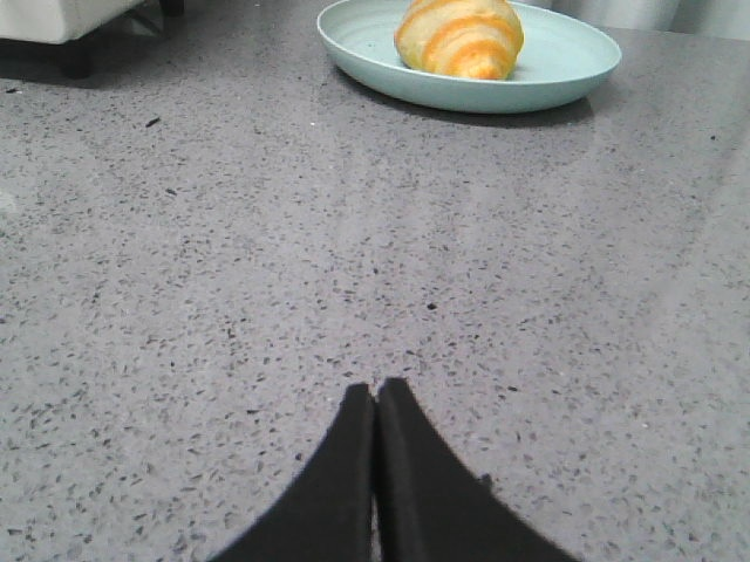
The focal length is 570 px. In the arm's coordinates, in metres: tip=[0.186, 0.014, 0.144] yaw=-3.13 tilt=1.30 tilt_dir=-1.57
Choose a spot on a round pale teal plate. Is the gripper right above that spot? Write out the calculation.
Round pale teal plate: at (566, 57)
Where the gripper would land: (374, 536)
Error right in the picture ≈ 0.143 m
Error up in the picture ≈ 0.353 m
Picture right, in the arm's axes = (cos(yaw), sin(yaw)) = (cos(-3.13), sin(-3.13)) = (-1.000, -0.012)
Picture up, in the arm's axes = (-sin(yaw), cos(yaw)) = (0.012, -1.000)
Move = error right × picture right + error up × picture up = 0.143 × (-1.000, -0.012) + 0.353 × (0.012, -1.000) = (-0.139, -0.355) m
Target = tip + move = (0.186, 0.014) + (-0.139, -0.355) = (0.047, -0.341) m
Distance to move = √((-0.139)² + (-0.355)²) = 0.381 m
Lined up (within 0.02 m)? 0.381 ≥ 0.02, so no
